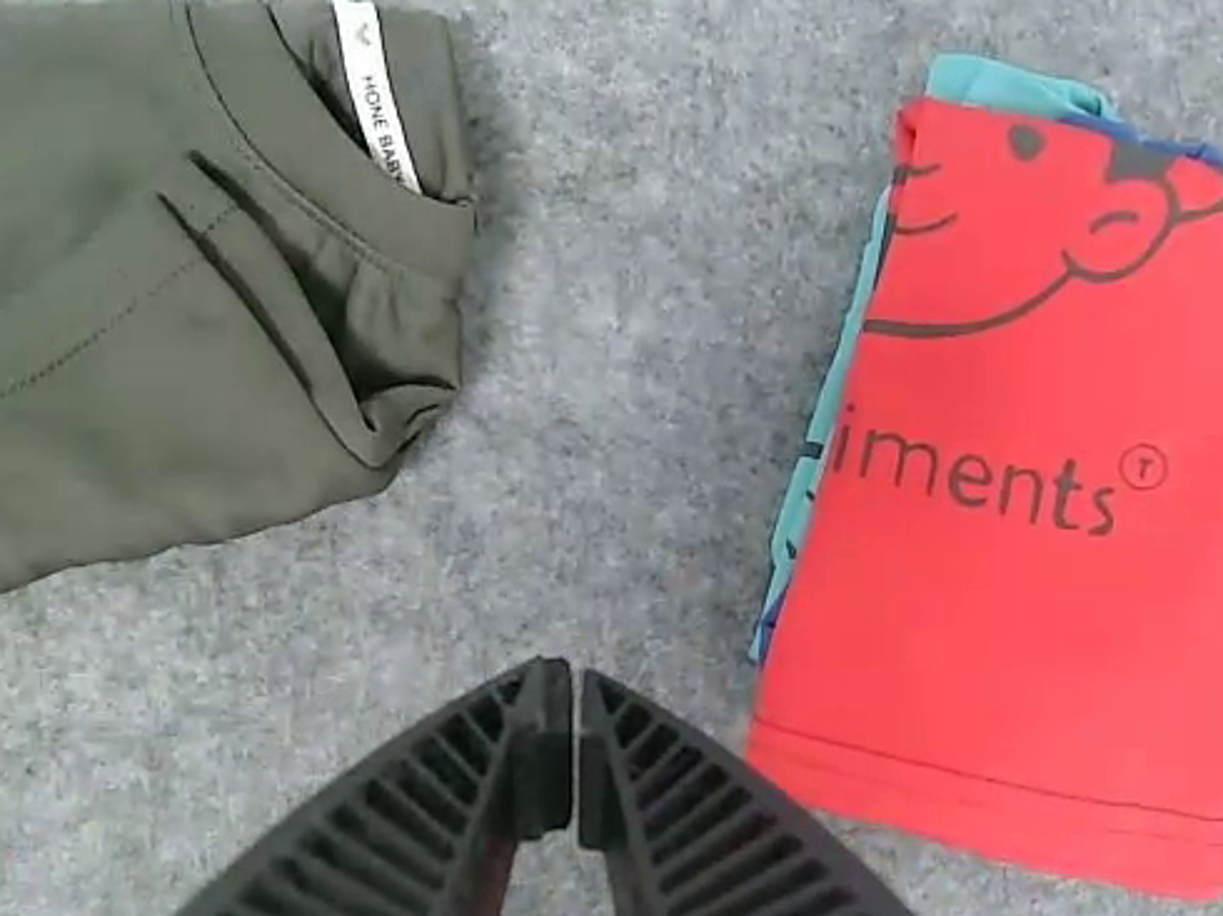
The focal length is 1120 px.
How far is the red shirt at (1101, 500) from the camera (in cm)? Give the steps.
Actual size ≈ 17.5 cm
Endpoints: (1022, 864), (1179, 144)
Apparent size = sqrt((1179 - 1022)^2 + (864 - 144)^2) = 737 px
Distance = focal length * actual size / apparent size = 1120 * 17.5 / 737 = 26.6 cm
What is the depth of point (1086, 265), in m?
0.268
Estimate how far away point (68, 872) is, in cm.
27.4
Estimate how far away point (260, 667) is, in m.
0.284
